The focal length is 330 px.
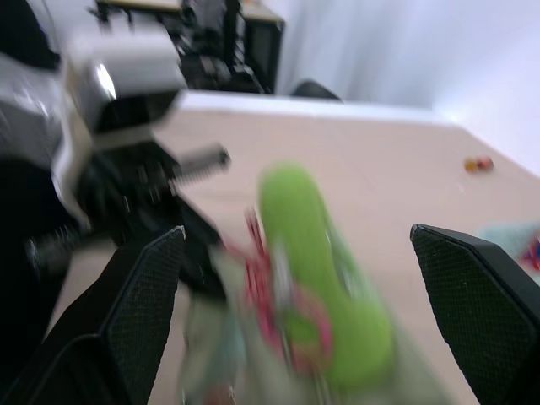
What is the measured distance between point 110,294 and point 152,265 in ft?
0.04

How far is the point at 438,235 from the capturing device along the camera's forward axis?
0.291ft

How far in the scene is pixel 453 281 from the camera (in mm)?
81

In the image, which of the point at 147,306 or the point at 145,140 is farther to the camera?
the point at 145,140

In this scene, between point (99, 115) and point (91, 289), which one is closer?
point (91, 289)

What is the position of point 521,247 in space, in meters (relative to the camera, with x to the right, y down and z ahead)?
(0.291, 0.052, 0.381)

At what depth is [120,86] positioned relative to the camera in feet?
0.45

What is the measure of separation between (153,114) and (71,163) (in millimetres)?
51

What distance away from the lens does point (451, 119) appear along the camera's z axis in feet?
2.68

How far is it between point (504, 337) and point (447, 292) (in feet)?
0.07

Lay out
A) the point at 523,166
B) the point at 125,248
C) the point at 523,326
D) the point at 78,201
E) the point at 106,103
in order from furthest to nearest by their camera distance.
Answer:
the point at 523,166 → the point at 78,201 → the point at 106,103 → the point at 125,248 → the point at 523,326

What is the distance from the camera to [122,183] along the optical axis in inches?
6.70

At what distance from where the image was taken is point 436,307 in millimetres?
90

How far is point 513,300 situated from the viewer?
0.06 metres

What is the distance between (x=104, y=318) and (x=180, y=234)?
4.4 centimetres

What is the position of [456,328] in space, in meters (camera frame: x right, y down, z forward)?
(0.046, 0.031, 0.080)

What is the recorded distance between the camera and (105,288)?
6.7cm

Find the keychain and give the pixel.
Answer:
(324,270)
